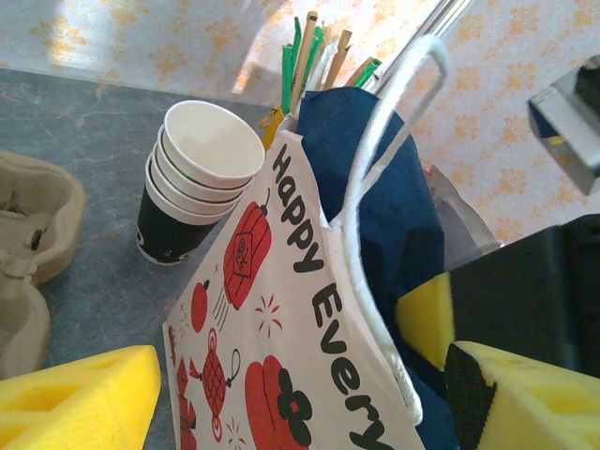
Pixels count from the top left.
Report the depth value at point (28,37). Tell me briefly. Depth: 44.9 centimeters.
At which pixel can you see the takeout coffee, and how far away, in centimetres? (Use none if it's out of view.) (192,178), 28.3 centimeters
